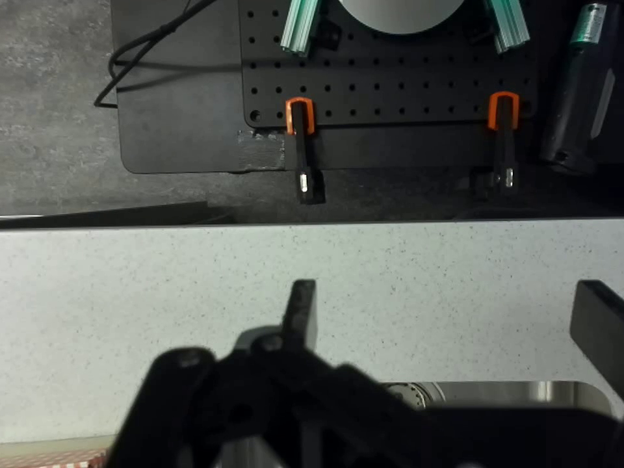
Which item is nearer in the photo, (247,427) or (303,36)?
(247,427)

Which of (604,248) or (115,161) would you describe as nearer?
(604,248)

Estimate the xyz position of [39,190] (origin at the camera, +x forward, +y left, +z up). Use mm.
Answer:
(1447, 783, 127)

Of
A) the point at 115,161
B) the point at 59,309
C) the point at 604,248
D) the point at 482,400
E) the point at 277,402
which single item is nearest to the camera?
the point at 277,402

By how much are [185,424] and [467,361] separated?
0.394m

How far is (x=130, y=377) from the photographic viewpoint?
18.79 inches

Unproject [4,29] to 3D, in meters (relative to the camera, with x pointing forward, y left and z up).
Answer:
(1.415, 0.858, 0.574)

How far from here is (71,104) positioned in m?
1.410

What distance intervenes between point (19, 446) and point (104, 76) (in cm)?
115.5

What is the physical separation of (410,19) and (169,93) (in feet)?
0.870

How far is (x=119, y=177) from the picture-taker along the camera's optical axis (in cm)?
141.5

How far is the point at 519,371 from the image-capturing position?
0.432 metres

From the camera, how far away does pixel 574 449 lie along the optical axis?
81 millimetres

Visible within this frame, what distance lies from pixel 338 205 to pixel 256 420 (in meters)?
1.230

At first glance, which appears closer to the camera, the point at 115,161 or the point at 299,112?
the point at 299,112

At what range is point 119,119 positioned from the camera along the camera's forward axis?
53.6 cm

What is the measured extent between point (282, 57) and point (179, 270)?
0.241 metres

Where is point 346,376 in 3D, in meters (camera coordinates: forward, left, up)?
(0.095, -0.007, -0.029)

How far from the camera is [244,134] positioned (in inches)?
20.58

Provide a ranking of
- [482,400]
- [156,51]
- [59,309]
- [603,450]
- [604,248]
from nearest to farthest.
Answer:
[603,450]
[604,248]
[482,400]
[59,309]
[156,51]

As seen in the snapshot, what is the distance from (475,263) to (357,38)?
26.0 centimetres

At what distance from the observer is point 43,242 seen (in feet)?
1.560

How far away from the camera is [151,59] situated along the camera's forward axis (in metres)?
0.528
